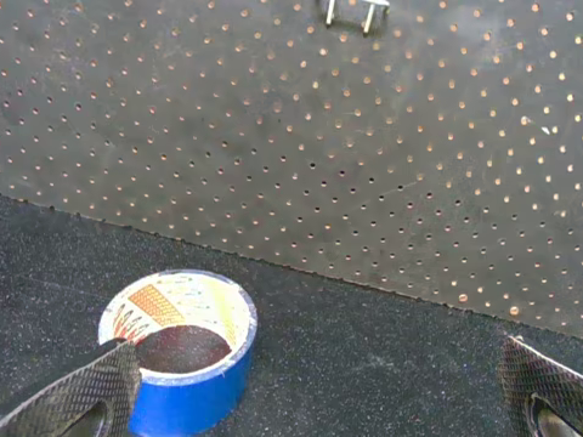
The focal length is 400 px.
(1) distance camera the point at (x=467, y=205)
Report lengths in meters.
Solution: 0.335 m
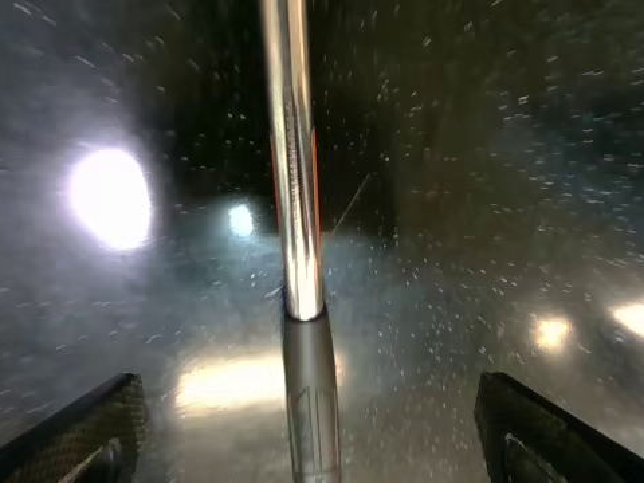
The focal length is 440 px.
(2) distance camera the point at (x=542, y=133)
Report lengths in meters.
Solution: 0.117 m
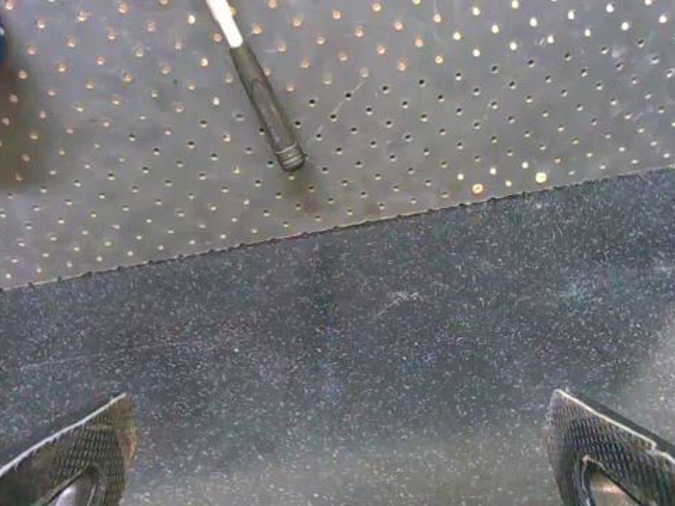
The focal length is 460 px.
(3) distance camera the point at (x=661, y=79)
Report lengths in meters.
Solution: 0.334 m
